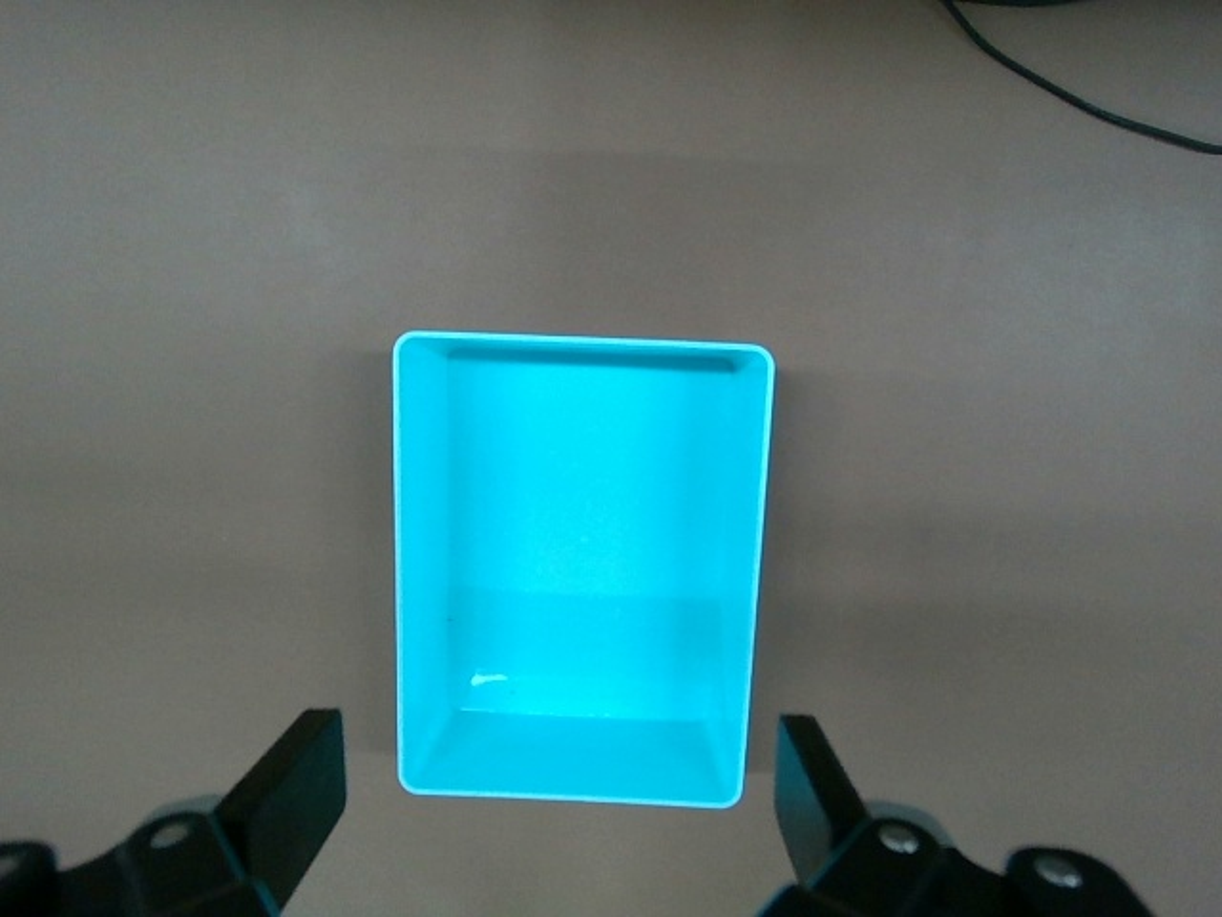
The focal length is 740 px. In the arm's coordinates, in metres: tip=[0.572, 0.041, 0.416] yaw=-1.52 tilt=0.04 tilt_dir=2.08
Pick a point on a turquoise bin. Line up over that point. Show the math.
Turquoise bin: pixel (583, 476)
Where the gripper would land: (614, 470)
Gap right in the image ≈ -0.023 m
Gap up in the image ≈ -0.005 m
Image right, in the arm's axes = (cos(yaw), sin(yaw)) = (cos(-1.52), sin(-1.52)) = (0.051, -0.999)
Image up, in the arm's axes = (-sin(yaw), cos(yaw)) = (0.999, 0.051)
Move = gap right × image right + gap up × image up = -0.023 × (0.051, -0.999) + (-0.005) × (0.999, 0.051) = (-0.006, 0.023) m
New position = tip + move = (0.572, 0.041) + (-0.006, 0.023) = (0.566, 0.064) m
Length of the move = √((-0.006)² + 0.023²) = 0.024 m
Already lined up (within 0.02 m)? 0.024 ≥ 0.02, so no
